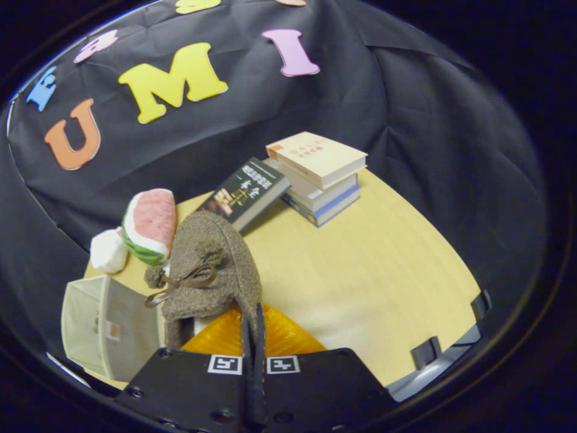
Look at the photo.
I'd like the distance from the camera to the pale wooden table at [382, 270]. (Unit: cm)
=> about 34.3 centimetres
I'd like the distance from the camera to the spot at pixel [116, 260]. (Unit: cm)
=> about 40.1 centimetres
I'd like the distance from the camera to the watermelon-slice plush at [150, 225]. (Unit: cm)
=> about 41.3 centimetres
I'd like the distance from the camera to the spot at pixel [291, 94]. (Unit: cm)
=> about 60.2 centimetres
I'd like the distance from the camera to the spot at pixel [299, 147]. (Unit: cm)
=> about 53.3 centimetres
